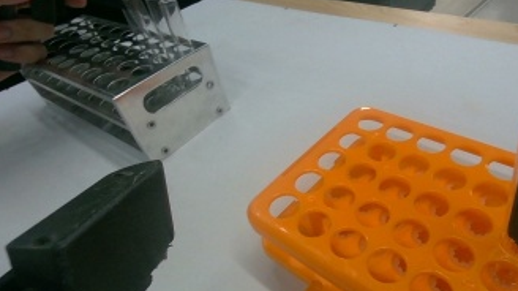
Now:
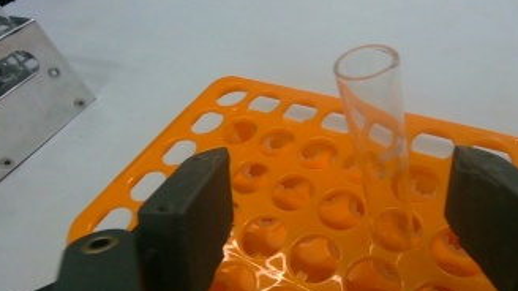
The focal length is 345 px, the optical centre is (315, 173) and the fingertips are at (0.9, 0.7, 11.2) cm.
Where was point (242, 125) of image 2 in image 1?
[381, 147]
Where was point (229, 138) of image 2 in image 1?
[372, 155]
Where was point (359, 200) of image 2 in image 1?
[488, 218]
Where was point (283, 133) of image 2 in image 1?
[418, 159]
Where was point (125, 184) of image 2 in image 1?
[291, 178]
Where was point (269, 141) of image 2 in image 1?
[404, 163]
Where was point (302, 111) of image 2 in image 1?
[432, 144]
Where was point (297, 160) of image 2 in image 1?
[433, 181]
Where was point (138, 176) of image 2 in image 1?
[299, 174]
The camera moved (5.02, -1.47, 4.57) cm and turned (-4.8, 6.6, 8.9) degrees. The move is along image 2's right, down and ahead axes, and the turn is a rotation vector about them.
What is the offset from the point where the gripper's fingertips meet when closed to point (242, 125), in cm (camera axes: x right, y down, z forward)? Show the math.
Match in image 1: (381, 147)
Lens distortion: small
Corrected for the turn = (381, 147) rotated by (4.8, -6.6, -8.9) degrees = (334, 112)
Disparity in x = 334 - 242 = 92 px
Pixels from centre = 334 - 315 = 19 px
Depth = (focal length × move right - pixels from centre × move ahead) / disparity = (345 × 5.02 - 19 × 4.57) / 92 = (1731.9 - 86.83) / 92 = 1645.07 / 92 = 17.9 cm
Right of the camera = (x - centre x) × depth / focal length = (242 - 315) × 17.9 / 345 = -3.8 cm
Down from the camera = (y - centre y) × depth / focal length = (125 - 173) × 17.9 / 345 = -2.5 cm
Offset = (right, down, depth) - fingertips = (-3.8, -2.5, 17.9) - (0.9, 0.7, 11.2) = (-4.7, -3.2, 6.7) cm
Would closing now pinch that exact spot? no
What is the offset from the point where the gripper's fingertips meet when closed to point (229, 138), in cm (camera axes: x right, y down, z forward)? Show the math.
Match in image 1: (372, 155)
Lens distortion: small
Corrected for the turn = (372, 155) rotated by (4.8, -6.6, -8.9) degrees = (327, 121)
Disparity in x = 327 - 229 = 98 px
Pixels from centre = 327 - 315 = 12 px
Depth = (focal length × move right - pixels from centre × move ahead) / disparity = (345 × 5.02 - 12 × 4.57) / 98 = (1731.9 - 54.84) / 98 = 1677.06 / 98 = 17.1 cm
Right of the camera = (x - centre x) × depth / focal length = (229 - 315) × 17.1 / 345 = -4.3 cm
Down from the camera = (y - centre y) × depth / focal length = (138 - 173) × 17.1 / 345 = -1.7 cm
Offset = (right, down, depth) - fingertips = (-4.3, -1.7, 17.1) - (0.9, 0.7, 11.2) = (-5.2, -2.4, 5.9) cm
Would closing now pinch that exact spot? no
